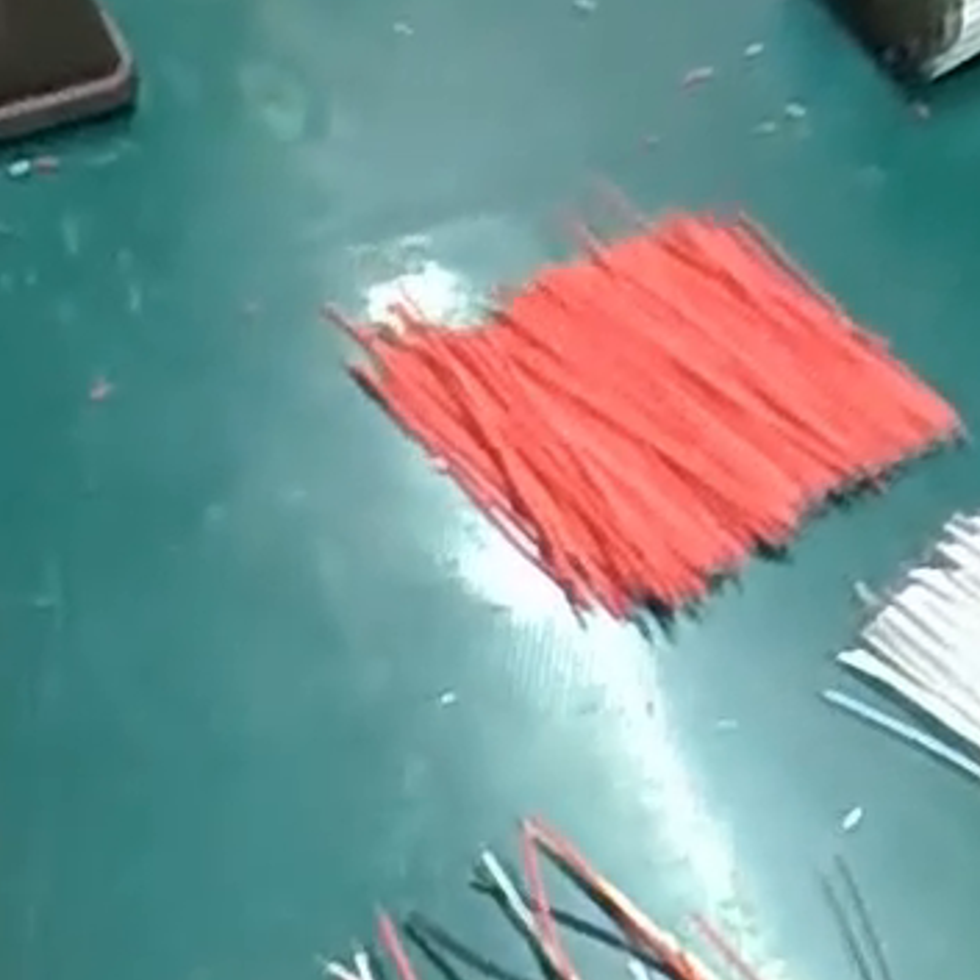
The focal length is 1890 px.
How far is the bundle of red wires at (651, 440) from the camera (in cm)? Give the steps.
Edge pixels: (345, 325), (957, 428)
Physical size ≈ 13.9 cm
Size in pixels = √((957 − 345)² + (428 − 325)²) = 621 px
Distance = focal length × physical size / size in pixels = 1890 × 13.9 / 621 = 42.3 cm
